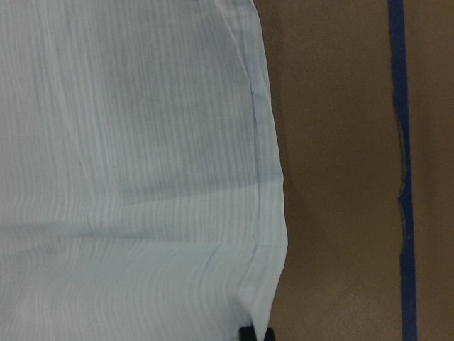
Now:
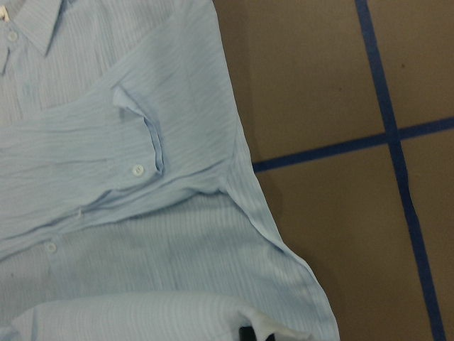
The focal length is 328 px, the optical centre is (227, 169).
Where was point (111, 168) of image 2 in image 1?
out of view
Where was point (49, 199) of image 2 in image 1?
out of view
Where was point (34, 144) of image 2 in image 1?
out of view
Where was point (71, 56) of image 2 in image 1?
out of view
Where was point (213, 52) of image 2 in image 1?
out of view
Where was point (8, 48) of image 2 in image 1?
out of view
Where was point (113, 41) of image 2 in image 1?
out of view
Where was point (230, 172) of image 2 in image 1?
out of view
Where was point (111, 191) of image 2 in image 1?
out of view
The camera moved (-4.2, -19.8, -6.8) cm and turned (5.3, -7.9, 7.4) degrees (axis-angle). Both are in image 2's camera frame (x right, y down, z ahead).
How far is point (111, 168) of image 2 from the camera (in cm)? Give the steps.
Same point in image 1: out of view, so can't triangulate
Depth by eye ~ 36.0 cm
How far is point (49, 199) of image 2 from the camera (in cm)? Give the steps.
Same point in image 1: out of view, so can't triangulate
Depth by eye ~ 38.2 cm
